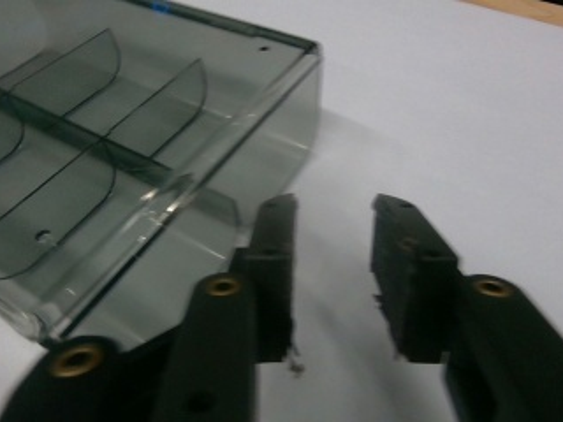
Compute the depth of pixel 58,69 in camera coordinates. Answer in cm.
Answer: 22.4 cm
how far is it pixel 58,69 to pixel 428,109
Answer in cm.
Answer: 20.7 cm
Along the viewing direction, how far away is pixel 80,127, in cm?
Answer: 19.0 cm
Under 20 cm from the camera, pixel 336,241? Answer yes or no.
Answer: yes
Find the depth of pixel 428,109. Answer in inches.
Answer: 7.4 in
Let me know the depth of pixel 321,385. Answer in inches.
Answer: 4.5 in
